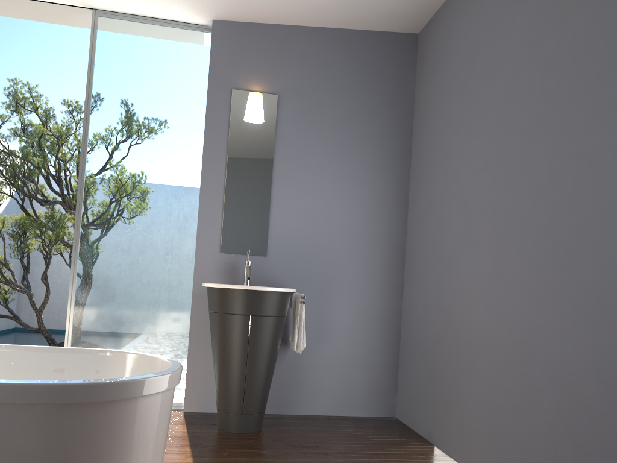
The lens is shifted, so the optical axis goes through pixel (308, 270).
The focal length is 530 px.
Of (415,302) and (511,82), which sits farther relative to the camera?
(415,302)

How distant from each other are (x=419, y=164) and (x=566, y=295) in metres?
2.08

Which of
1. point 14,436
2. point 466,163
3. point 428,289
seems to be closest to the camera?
point 14,436

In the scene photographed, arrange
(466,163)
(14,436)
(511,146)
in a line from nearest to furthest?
(14,436) < (511,146) < (466,163)

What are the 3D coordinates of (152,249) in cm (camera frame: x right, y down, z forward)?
(-120, -16, 410)

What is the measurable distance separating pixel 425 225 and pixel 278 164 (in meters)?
1.23

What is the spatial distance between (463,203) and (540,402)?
1.38 meters

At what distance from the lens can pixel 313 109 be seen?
4230 mm

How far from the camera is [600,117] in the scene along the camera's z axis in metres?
2.20

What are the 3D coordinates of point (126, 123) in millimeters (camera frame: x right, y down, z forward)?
(-1393, -1121, 4087)

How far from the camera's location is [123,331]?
4040 millimetres

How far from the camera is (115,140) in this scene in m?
4.07

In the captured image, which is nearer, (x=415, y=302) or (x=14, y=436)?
(x=14, y=436)

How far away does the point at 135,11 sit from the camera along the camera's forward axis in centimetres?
406

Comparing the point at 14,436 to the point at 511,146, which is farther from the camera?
the point at 511,146

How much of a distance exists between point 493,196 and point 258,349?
1721 millimetres

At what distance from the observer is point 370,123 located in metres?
4.31

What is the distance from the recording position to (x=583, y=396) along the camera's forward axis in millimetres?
2184

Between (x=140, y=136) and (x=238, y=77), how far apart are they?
2.90 ft

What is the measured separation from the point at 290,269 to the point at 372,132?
1.29 metres

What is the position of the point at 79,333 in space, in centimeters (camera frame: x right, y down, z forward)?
(-171, 47, 399)

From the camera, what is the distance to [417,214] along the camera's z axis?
13.6 feet

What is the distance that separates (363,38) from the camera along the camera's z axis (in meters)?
4.32
